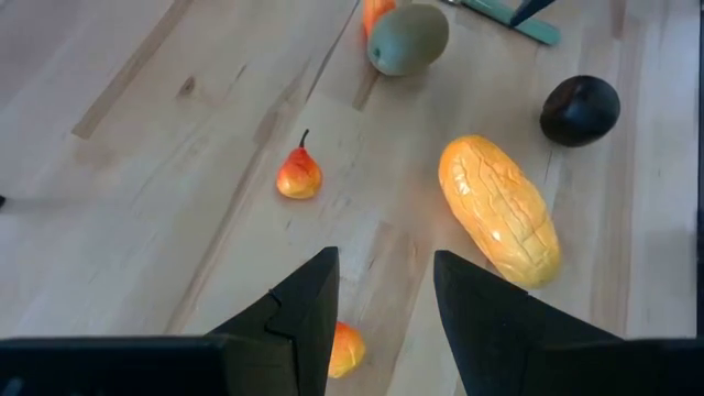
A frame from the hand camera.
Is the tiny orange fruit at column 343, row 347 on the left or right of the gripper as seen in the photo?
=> left
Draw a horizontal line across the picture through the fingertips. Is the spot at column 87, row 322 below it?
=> yes
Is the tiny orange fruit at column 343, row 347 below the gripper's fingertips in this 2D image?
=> yes
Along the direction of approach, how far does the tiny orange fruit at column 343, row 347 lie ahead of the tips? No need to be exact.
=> 0.07 metres
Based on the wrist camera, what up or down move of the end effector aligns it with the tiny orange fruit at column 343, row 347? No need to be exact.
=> down by 0.10 metres
